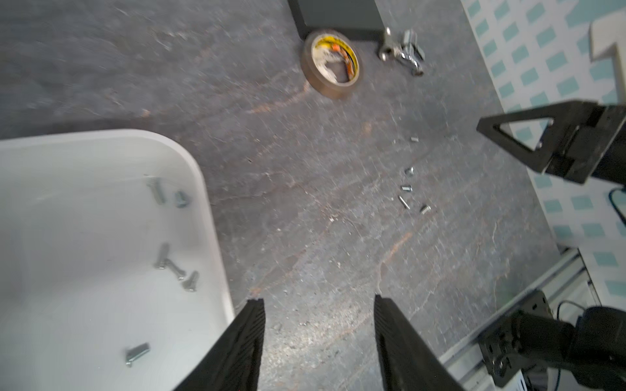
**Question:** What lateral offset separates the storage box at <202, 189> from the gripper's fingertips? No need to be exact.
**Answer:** 9 centimeters left

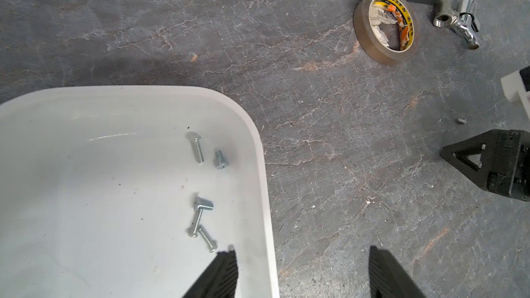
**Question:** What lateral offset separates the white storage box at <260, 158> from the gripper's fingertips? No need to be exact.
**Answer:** 3 centimeters left

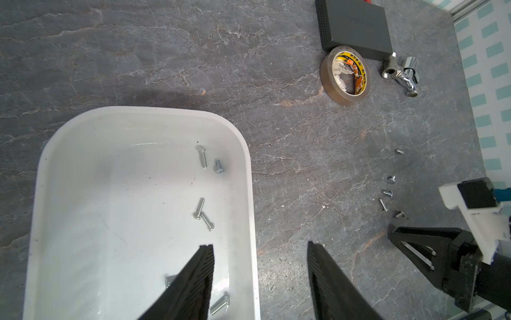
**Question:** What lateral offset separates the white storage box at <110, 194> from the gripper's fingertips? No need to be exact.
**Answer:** 16 centimeters left

